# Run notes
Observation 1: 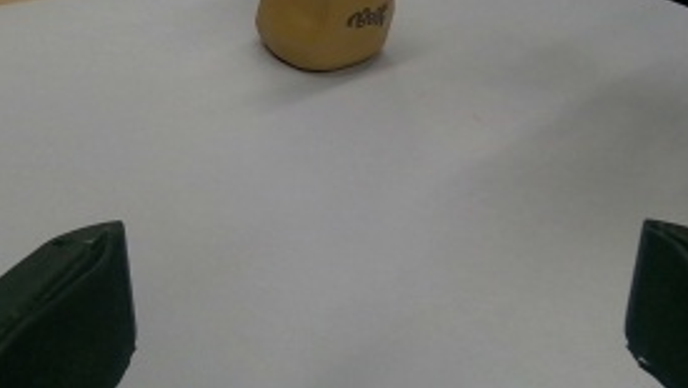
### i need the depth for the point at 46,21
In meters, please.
0.333

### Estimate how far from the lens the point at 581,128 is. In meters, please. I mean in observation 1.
0.325

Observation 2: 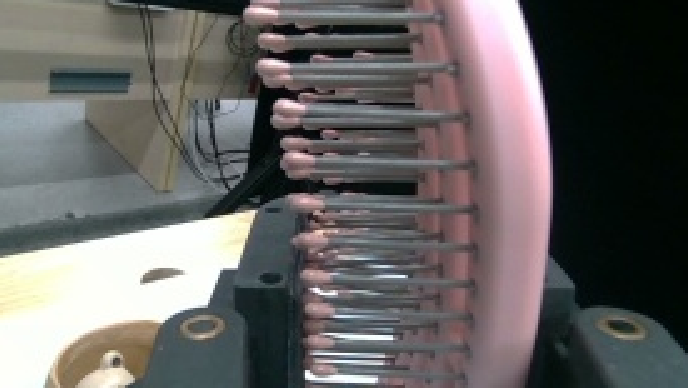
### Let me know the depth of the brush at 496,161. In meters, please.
0.069

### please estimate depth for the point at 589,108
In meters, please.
1.102

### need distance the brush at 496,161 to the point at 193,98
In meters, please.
1.713

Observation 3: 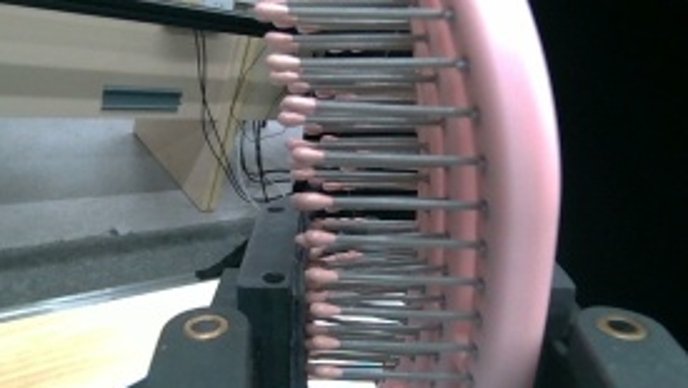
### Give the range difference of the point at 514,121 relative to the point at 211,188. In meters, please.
-1.666

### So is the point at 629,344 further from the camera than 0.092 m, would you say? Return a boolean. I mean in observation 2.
False

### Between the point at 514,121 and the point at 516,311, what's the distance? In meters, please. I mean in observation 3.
0.026

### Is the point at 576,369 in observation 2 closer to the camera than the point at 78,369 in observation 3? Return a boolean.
True

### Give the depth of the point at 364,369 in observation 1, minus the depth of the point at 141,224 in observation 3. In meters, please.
-1.416

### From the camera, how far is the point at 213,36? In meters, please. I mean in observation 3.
1.466

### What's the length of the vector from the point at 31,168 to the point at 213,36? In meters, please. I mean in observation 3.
0.738

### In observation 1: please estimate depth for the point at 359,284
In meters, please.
0.209

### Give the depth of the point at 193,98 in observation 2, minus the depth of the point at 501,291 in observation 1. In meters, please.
1.468

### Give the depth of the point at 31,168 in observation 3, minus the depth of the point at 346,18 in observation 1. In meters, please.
1.345

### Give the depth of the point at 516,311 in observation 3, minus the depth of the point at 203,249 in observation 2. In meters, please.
-0.473

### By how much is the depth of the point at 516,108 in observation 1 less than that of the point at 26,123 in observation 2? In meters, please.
1.549

